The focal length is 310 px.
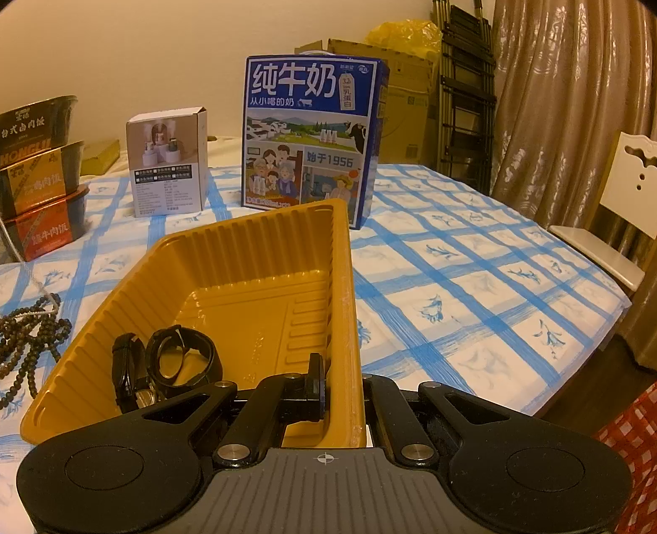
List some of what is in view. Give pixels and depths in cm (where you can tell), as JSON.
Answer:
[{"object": "white chair", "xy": [619, 206]}, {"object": "dark bead necklace", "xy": [24, 340]}, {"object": "blue-checked tablecloth", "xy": [473, 290], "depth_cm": 38.4}, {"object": "black band", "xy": [125, 374]}, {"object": "black watch", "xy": [183, 361], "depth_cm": 21.1}, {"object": "blue milk carton box", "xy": [313, 139], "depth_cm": 46.8}]

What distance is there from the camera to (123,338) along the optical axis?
202 mm

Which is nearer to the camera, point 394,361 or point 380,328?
point 394,361

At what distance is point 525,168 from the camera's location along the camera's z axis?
1440mm

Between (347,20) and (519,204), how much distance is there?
132.6cm

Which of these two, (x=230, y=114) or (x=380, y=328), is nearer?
(x=380, y=328)

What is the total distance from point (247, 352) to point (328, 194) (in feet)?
1.12

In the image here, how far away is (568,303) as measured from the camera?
380mm

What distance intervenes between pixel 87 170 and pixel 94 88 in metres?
0.47

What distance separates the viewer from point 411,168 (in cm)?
99.3

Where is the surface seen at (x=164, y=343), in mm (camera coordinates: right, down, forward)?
(-123, 56, 207)

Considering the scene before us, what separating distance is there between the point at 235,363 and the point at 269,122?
16.02 inches

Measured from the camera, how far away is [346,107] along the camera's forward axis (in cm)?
42.9

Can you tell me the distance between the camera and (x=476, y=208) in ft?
2.35

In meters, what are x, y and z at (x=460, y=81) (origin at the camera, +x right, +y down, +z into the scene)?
(0.705, -1.010, 1.368)

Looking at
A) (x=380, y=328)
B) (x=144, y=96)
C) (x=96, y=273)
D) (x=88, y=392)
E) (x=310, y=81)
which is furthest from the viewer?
(x=144, y=96)

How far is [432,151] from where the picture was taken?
1.44 meters

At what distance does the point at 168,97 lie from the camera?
3.358 ft
